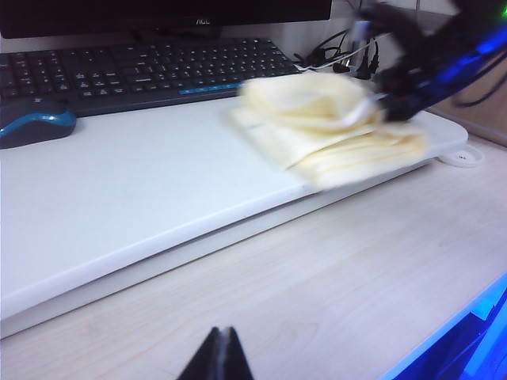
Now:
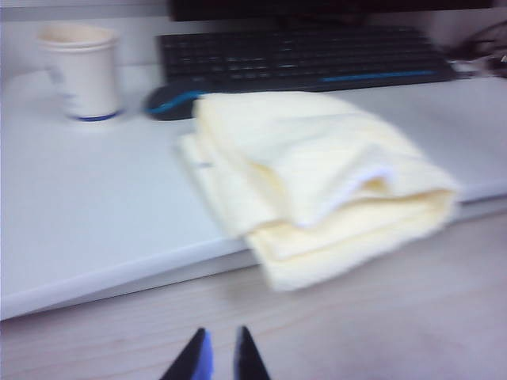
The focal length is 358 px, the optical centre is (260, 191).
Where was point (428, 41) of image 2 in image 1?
[280, 51]
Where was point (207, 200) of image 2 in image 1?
[50, 233]
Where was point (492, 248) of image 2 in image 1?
[345, 232]
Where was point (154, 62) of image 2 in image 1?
out of view
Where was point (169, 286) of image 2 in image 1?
[16, 337]
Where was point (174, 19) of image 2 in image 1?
[7, 36]
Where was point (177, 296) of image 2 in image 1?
[27, 346]
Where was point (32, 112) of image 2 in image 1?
out of view
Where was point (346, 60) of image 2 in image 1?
[205, 72]
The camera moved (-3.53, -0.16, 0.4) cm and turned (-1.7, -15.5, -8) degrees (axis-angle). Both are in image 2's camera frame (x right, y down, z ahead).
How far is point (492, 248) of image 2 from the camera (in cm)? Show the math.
In image 1: (345, 232)
Lens distortion: small
With the camera's turn undone = (345, 232) rotated by (1.7, 15.5, 8) degrees = (450, 245)
Parallax in x = 450 − 492 = -42 px
Pixels from centre = 450 − 260 = 190 px
Depth = (focal length × move right − pixels from centre × move ahead) / parallax = (358 × (-3.53) − 190 × 0.4) / (-42) = (-1263.74 − 76) / (-42) = -1339.74 / (-42) = 31.9 cm
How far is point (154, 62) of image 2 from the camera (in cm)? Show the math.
In image 1: out of view, so can't triangulate
Depth ≈ 58.0 cm
